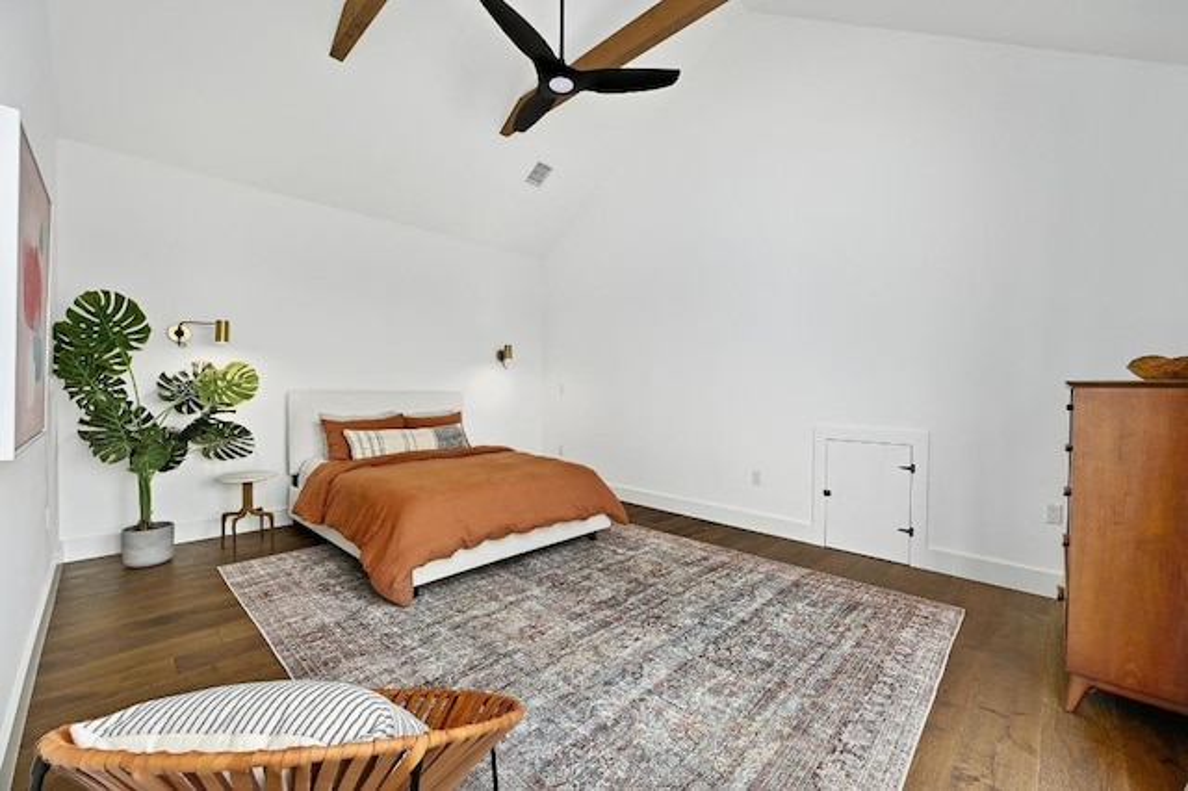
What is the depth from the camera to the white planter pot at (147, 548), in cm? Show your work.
Opposite edges: (120, 545), (174, 545)
Real span across the line of sight ≈ 33.3 cm
Span in pixels = 174 - 120 = 54 px
Focal length ≈ 540 px
Distance = focal length · real span / span in pixels = 540 · 33.3 / 54 = 333.0 cm
